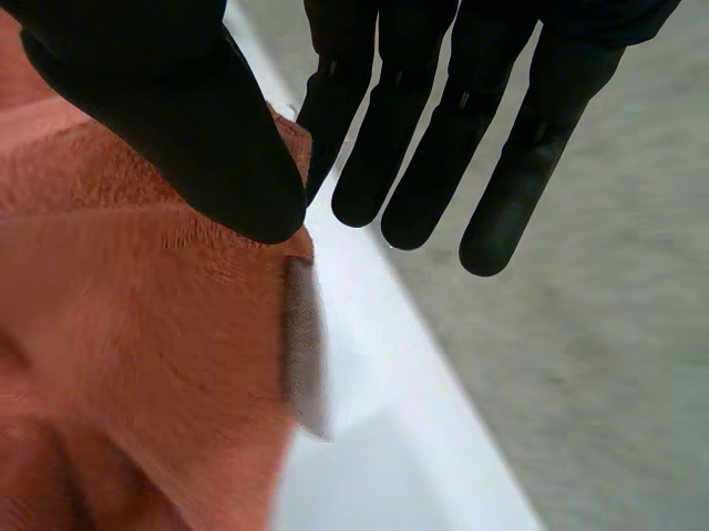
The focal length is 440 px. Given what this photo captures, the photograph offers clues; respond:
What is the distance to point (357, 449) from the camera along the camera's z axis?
35.6cm

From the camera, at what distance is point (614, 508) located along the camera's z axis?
1.610ft

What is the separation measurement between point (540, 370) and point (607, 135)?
0.918 feet

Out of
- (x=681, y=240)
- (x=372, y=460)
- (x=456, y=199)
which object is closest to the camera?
(x=372, y=460)

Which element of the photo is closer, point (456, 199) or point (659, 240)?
point (659, 240)

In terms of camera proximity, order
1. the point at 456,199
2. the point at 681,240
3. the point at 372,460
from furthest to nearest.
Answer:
the point at 456,199
the point at 681,240
the point at 372,460

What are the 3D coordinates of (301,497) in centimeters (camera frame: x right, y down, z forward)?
(-3.3, 15.9, 29.2)

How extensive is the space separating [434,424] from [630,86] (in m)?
0.42

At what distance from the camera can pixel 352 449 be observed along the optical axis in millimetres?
352

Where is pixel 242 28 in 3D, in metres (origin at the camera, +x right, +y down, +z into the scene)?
(-0.175, -0.377, 0.697)

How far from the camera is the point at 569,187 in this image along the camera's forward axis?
1.633 ft

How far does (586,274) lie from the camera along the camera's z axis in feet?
1.62

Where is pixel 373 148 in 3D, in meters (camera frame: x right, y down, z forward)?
(0.007, -0.034, 0.132)

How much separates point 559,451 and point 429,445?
0.19 m

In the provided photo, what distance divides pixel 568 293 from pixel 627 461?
0.20 metres

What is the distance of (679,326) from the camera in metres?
0.45

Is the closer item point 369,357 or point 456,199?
point 369,357

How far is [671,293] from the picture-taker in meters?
0.45

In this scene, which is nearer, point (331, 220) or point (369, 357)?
point (369, 357)

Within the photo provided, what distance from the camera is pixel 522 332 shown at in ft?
1.75

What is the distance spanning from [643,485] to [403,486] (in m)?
0.30

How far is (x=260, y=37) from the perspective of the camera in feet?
2.38

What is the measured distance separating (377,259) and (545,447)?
12.29 inches
